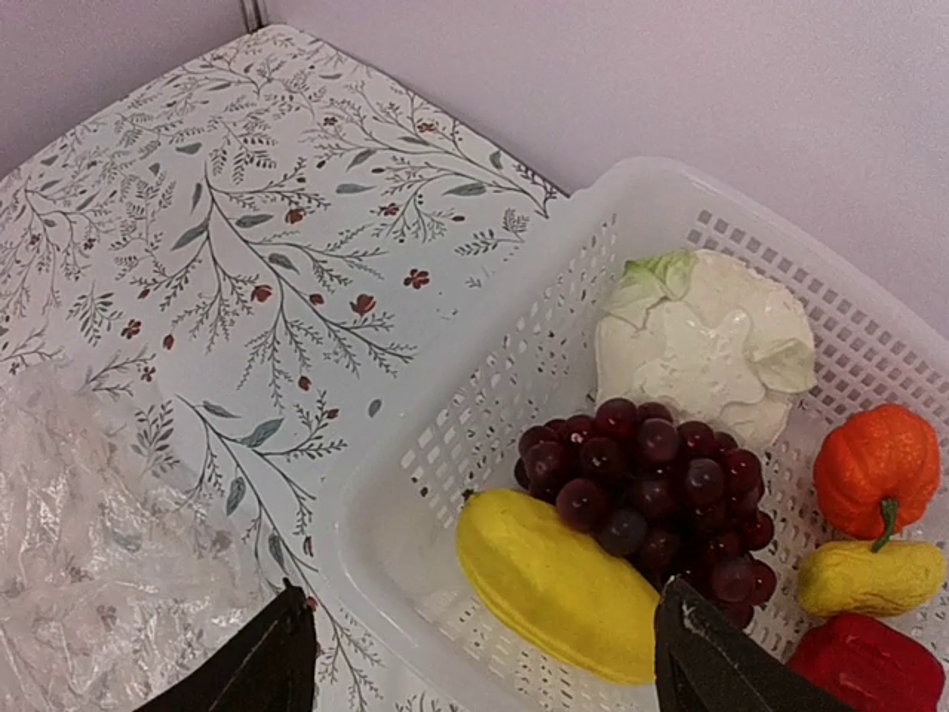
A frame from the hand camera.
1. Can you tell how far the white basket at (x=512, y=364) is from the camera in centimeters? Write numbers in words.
Twenty-one centimetres.
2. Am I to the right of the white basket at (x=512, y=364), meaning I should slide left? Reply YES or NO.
NO.
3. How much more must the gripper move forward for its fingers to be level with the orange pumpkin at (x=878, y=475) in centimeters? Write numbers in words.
Nine centimetres.
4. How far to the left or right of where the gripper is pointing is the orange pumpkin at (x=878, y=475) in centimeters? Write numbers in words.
Right twenty-one centimetres.
